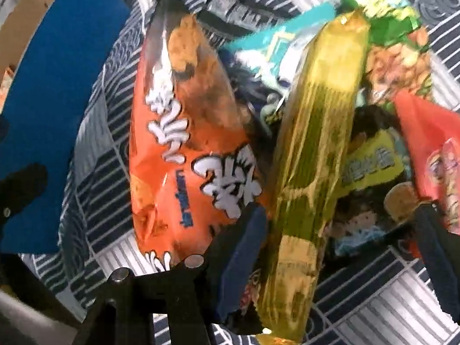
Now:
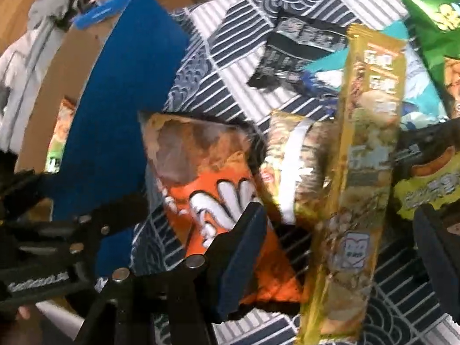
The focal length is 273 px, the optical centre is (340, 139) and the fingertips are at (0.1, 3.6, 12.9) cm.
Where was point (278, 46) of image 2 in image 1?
[206, 22]
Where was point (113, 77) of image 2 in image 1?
[51, 46]
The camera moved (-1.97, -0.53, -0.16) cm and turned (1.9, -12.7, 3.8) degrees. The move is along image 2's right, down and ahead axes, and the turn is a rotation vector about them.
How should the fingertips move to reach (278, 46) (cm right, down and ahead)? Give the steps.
In image 1: (206, 22)
Lens distortion: too large to triangulate
Depth ≈ 21.7 cm
Right of the camera ≈ -5.2 cm
Down from the camera ≈ -7.9 cm
From the fingertips = (right, down, depth) - fingertips = (-5.2, -7.9, 21.7) - (0.1, 3.6, 12.9) = (-5.3, -11.5, 8.8) cm
Between the fingers? no
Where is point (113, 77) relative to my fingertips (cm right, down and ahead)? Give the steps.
In image 1: (51, 46)
Lens distortion: too large to triangulate
Depth ≈ 19.0 cm
Right of the camera ≈ -22.0 cm
Down from the camera ≈ -6.0 cm
From the fingertips = (right, down, depth) - fingertips = (-22.0, -6.0, 19.0) - (0.1, 3.6, 12.9) = (-22.1, -9.6, 6.1) cm
Between the fingers? no
